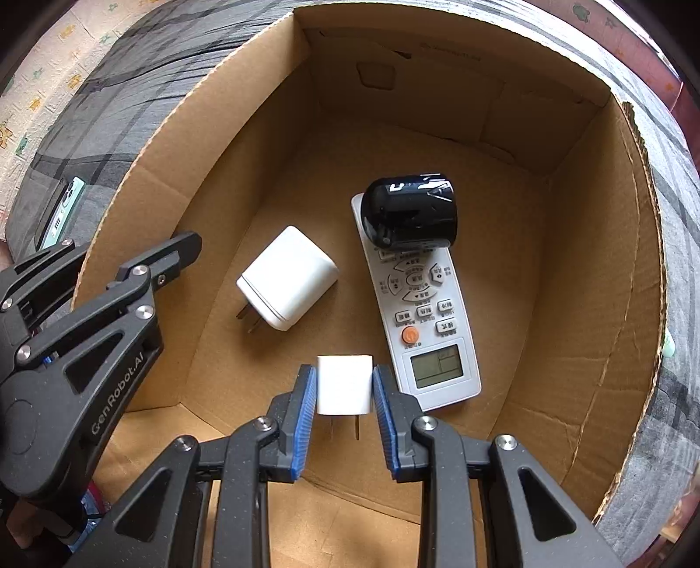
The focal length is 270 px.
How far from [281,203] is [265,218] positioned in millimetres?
16

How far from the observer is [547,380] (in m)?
0.107

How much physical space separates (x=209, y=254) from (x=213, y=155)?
0.066m

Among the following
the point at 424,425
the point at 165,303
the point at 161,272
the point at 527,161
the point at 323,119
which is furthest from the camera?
the point at 323,119

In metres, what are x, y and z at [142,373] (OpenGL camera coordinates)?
(-0.071, -0.025, -0.073)

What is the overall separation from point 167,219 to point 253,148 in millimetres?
77

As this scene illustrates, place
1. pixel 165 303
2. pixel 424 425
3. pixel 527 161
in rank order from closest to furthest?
pixel 424 425 → pixel 165 303 → pixel 527 161

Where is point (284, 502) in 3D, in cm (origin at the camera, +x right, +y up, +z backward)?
(-3.5, -11.4, -12.1)

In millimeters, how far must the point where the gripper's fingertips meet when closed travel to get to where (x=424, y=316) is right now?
53

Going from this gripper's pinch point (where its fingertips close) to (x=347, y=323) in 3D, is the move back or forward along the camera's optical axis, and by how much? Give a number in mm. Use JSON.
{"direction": "forward", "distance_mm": 38}

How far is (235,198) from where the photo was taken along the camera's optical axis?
158mm

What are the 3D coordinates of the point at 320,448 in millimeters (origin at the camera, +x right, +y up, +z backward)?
(-16, -94, -157)

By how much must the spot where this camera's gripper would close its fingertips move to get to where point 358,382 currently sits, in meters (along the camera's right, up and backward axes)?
(0.005, 0.003, 0.016)

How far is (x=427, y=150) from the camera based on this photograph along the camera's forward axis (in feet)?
0.587

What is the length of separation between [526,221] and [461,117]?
3.63 inches

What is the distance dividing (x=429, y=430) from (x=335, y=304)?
108 millimetres

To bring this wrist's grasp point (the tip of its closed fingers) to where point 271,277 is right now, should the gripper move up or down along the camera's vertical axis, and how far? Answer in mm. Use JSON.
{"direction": "up", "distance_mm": 52}

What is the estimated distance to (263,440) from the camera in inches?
2.84

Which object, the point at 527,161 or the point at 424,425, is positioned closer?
the point at 424,425

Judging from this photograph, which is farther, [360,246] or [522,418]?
[360,246]

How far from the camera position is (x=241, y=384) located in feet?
0.557

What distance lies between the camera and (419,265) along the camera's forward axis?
144 millimetres

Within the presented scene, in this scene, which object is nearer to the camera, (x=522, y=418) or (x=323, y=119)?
(x=522, y=418)

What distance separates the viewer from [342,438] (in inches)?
6.14

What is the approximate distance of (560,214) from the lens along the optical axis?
0.450 ft

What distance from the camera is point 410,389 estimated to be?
14.1 centimetres

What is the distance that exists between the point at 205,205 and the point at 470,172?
0.607 feet
